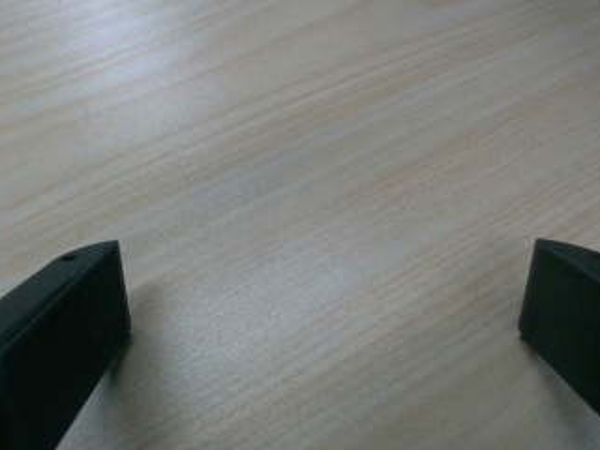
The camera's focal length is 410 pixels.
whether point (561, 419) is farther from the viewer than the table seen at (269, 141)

no

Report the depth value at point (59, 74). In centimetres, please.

Point (59, 74) sits about 13.5 centimetres away.

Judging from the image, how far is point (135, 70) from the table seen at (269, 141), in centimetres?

Best guess: 5.5 centimetres.

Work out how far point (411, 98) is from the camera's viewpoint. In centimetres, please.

Depth: 13.4 centimetres.

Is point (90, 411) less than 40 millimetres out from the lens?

no

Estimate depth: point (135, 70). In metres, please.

Point (135, 70) sits about 0.137 metres away.

